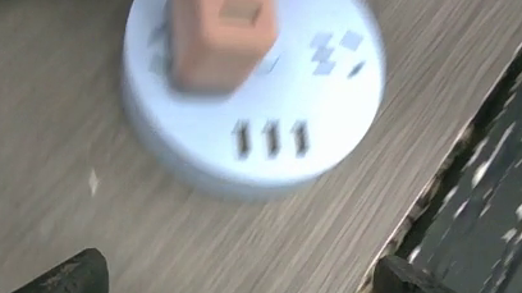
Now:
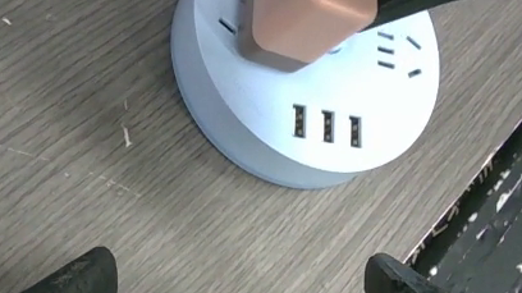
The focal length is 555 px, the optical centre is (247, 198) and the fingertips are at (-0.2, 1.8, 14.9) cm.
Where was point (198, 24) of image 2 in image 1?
[134, 72]
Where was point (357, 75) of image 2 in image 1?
[294, 87]
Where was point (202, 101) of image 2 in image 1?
[153, 139]
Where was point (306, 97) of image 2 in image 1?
[247, 118]
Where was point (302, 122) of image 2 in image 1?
[246, 144]
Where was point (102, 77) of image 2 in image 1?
[64, 132]
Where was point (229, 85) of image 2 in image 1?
[172, 121]
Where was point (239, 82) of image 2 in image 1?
[180, 117]
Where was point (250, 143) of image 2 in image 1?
[203, 170]
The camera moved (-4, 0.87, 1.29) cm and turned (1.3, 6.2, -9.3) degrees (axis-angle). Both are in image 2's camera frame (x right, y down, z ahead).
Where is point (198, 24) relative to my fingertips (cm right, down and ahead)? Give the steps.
In image 1: (134, 72)
Lens distortion: small
Corrected for the turn = (134, 72) rotated by (-1.3, -6.2, 9.3) degrees = (92, 60)
Shift in x = 92 − 198 = -106 px
Pixels from centre = 92 − 247 = -155 px
Depth = (focal length × move right − pixels from centre × move ahead) / shift = (555 × (-4) − (-155) × 1.29) / (-106) = (-2220 − (-199.95)) / (-106) = -2020.05 / (-106) = 19.1 cm
Right of the camera = (x − centre x) × depth / focal length = (198 − 247) × 19.1 / 555 = -1.7 cm
Down from the camera = (y − centre y) × depth / focal length = (24 − 198) × 19.1 / 555 = -6.0 cm
Offset = (right, down, depth) − fingertips = (-1.7, -6.0, 19.1) − (-0.2, 1.8, 14.9) = (-1.5, -7.8, 4.2) cm
If I closed now, would that point be between the fingertips? no
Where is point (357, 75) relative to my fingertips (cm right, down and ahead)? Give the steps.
In image 1: (294, 87)
Lens distortion: small
Corrected for the turn = (294, 87) rotated by (-1.3, -6.2, 9.3) degrees = (250, 105)
Shift in x = 250 − 357 = -107 px
Pixels from centre = 250 − 247 = 3 px
Depth = (focal length × move right − pixels from centre × move ahead) / shift = (555 × (-4) − 3 × 1.29) / (-107) = (-2220 − 3.87) / (-107) = -2223.87 / (-107) = 20.8 cm
Right of the camera = (x − centre x) × depth / focal length = (357 − 247) × 20.8 / 555 = 4.1 cm
Down from the camera = (y − centre y) × depth / focal length = (75 − 198) × 20.8 / 555 = -4.6 cm
Offset = (right, down, depth) − fingertips = (4.1, -4.6, 20.8) − (-0.2, 1.8, 14.9) = (4.3, -6.4, 5.9) cm
If I closed now, would that point be between the fingertips? no
